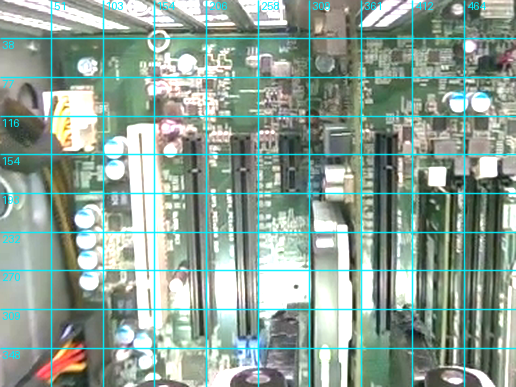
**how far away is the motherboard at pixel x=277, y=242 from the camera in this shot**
Roughly 0.243 m.

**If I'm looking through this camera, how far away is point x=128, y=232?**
Roughly 0.247 m.

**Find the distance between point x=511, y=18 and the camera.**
Roughly 0.205 m.

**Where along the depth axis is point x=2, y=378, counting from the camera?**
Roughly 0.208 m.

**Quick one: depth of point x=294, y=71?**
Roughly 0.229 m.

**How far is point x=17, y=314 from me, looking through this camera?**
Roughly 0.217 m.

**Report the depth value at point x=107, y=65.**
Roughly 0.235 m.

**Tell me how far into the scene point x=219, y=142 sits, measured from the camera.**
Roughly 0.238 m.

